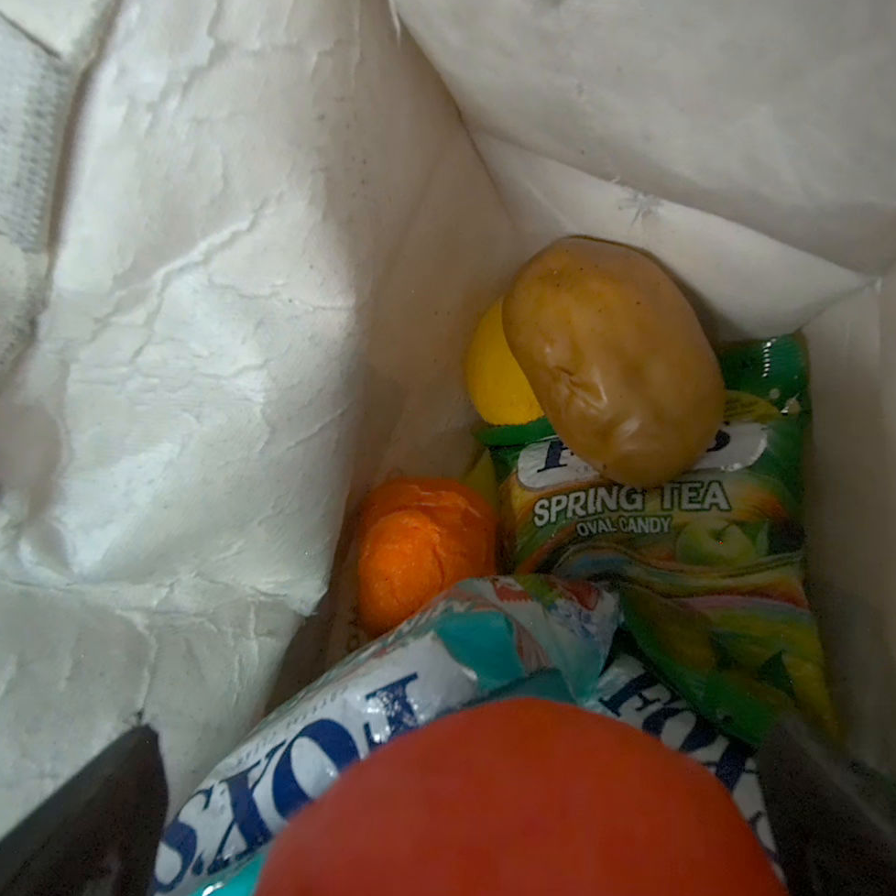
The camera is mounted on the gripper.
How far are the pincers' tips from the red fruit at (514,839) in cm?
roughly 2.0 cm
